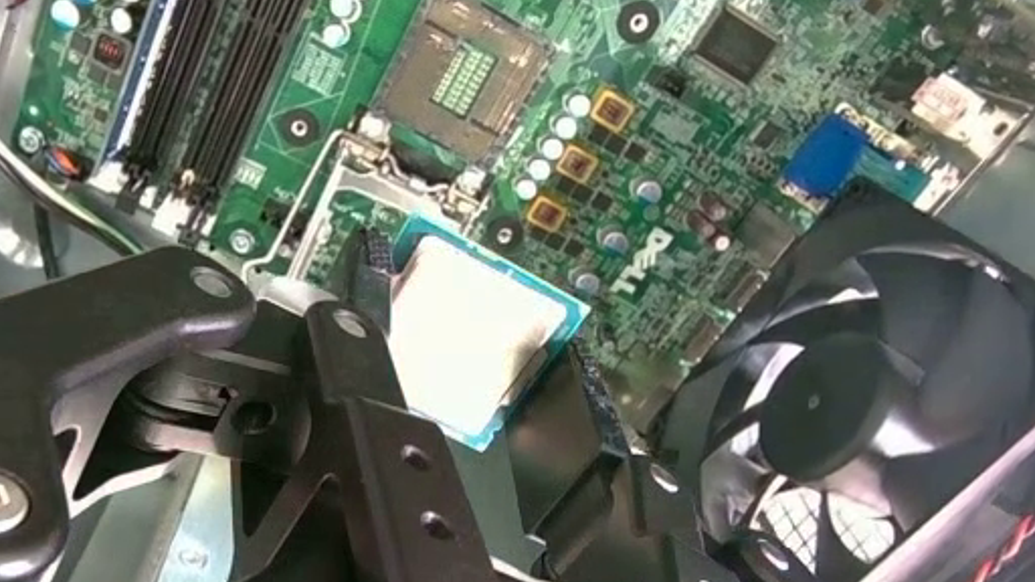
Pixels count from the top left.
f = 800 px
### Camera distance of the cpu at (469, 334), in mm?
148

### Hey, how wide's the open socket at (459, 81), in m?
0.041

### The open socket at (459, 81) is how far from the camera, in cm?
24.2

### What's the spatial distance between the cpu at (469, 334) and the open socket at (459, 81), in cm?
12.5

